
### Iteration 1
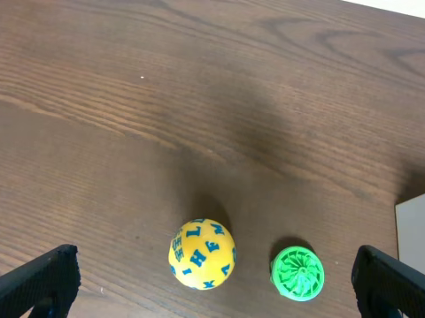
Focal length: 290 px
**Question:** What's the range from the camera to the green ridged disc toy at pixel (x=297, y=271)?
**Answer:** approximately 28.6 cm


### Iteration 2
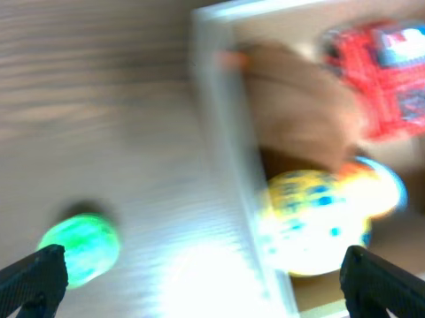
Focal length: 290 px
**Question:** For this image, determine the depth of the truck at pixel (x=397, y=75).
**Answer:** approximately 21.1 cm

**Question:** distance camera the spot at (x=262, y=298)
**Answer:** approximately 26.4 cm

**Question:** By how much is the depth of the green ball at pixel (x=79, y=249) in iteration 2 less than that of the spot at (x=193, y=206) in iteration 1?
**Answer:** 11.7 cm

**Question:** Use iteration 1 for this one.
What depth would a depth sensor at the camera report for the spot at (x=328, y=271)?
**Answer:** approximately 31.2 cm


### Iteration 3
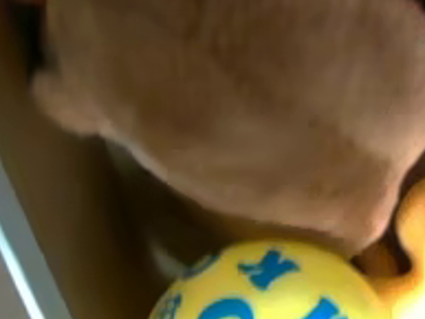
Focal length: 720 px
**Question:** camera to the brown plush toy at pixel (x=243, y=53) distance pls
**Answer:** approximately 15.7 cm

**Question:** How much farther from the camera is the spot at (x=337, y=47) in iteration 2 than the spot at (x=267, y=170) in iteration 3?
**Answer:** 8.1 cm

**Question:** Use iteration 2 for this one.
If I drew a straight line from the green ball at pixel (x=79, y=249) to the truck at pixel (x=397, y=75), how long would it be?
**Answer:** approximately 26.9 cm

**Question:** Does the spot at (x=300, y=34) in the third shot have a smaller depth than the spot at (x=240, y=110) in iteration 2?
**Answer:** yes

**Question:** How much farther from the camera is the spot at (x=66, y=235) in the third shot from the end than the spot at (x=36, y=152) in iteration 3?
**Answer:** 14.2 cm

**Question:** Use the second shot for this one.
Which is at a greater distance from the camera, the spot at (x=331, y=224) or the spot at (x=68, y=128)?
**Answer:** the spot at (x=68, y=128)

